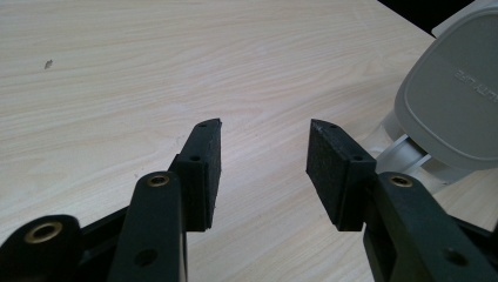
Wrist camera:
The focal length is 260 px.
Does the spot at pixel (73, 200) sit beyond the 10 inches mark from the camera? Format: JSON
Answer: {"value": false}
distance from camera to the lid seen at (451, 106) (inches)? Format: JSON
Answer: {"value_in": 5.9}
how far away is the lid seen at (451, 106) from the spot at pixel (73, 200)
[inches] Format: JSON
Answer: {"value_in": 10.5}
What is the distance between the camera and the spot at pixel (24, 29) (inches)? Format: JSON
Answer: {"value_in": 11.5}
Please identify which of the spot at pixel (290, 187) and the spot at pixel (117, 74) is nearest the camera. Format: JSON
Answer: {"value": "spot at pixel (290, 187)"}
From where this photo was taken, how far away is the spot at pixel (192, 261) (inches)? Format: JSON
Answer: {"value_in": 7.3}
